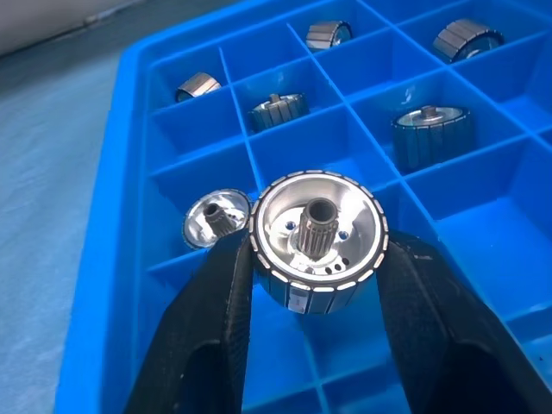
Give the depth of the metal roller at 317,237 relative to the camera.
a. 0.093 meters b. 0.052 meters
=> a. 0.093 meters
Compared to 0.062 meters, is the metal roller at 317,237 wider?
a. Yes b. No
=> b. No
